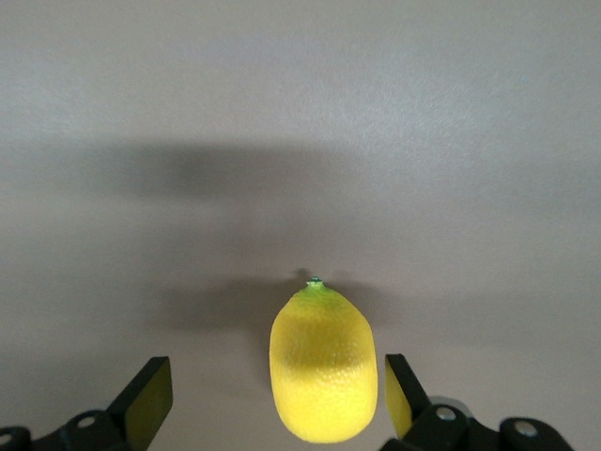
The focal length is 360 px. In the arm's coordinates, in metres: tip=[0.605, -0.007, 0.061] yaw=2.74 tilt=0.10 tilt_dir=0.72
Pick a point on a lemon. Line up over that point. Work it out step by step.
Lemon: pixel (324, 365)
Spot straight below the gripper: (283, 334)
Gap right in the picture ≈ 0.021 m
Gap up in the picture ≈ -0.009 m
Picture right, in the arm's axes = (cos(yaw), sin(yaw)) = (cos(2.74), sin(2.74)) = (-0.920, 0.391)
Picture up, in the arm's axes = (-sin(yaw), cos(yaw)) = (-0.391, -0.920)
Move = gap right × picture right + gap up × picture up = 0.021 × (-0.920, 0.391) + (-0.009) × (-0.391, -0.920) = (-0.016, 0.016) m
Target = tip + move = (0.605, -0.007) + (-0.016, 0.016) = (0.589, 0.009) m
Distance to move = √((-0.016)² + 0.016²) = 0.023 m
Lined up before the move (within 0.02 m)? 0.023 ≥ 0.02, so no
